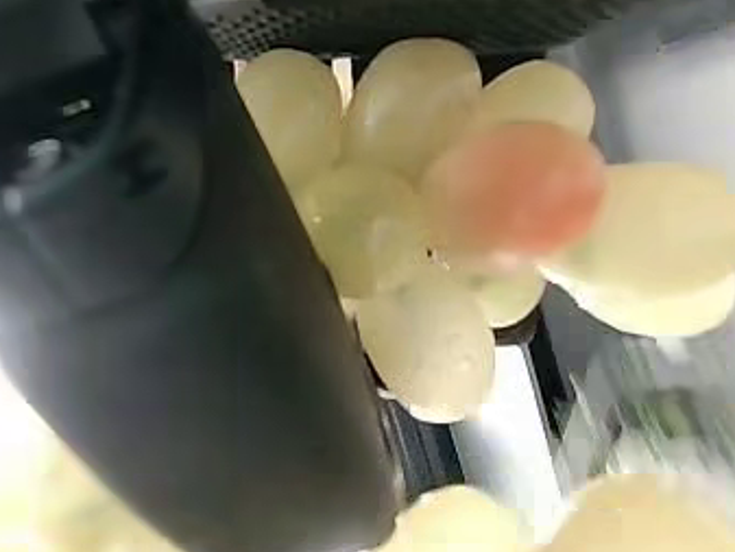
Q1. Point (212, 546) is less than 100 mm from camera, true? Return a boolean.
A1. True

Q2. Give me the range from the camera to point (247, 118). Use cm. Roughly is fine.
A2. 6

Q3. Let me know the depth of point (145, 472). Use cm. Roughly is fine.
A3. 7

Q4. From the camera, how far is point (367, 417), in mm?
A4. 88

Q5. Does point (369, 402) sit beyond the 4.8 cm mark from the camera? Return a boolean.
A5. True

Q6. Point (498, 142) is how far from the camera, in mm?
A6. 100

